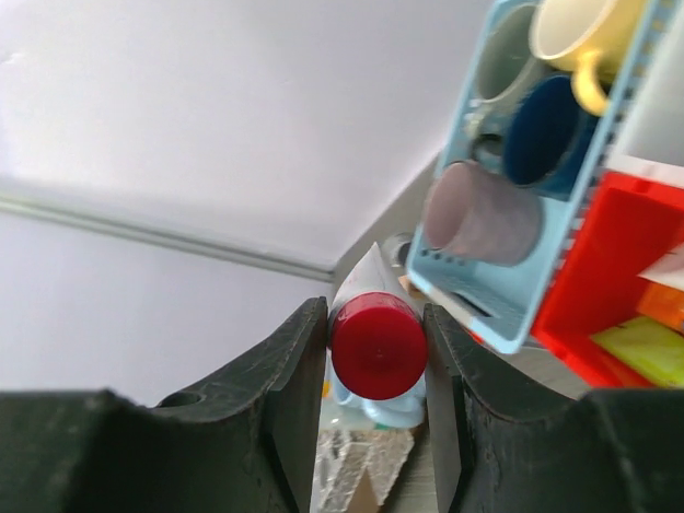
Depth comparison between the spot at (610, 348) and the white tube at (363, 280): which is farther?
Between the white tube at (363, 280) and the spot at (610, 348), the one that lies farther from the camera is the spot at (610, 348).
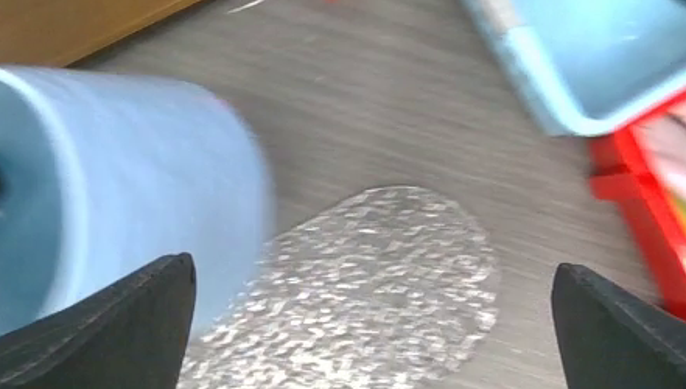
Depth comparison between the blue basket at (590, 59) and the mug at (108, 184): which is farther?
Between the mug at (108, 184) and the blue basket at (590, 59), the one that lies farther from the camera is the blue basket.
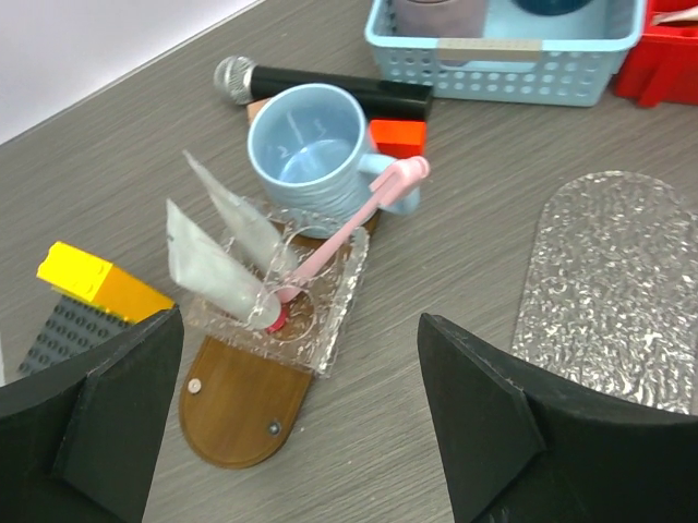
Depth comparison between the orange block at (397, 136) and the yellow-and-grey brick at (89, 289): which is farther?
Between the yellow-and-grey brick at (89, 289) and the orange block at (397, 136), the one that lies farther from the camera is the orange block.
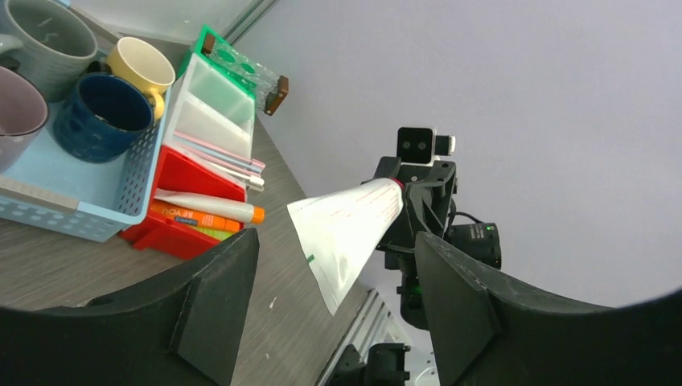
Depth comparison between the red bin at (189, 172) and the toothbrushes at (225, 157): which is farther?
Between the toothbrushes at (225, 157) and the red bin at (189, 172), the one that lies farther from the camera is the toothbrushes.
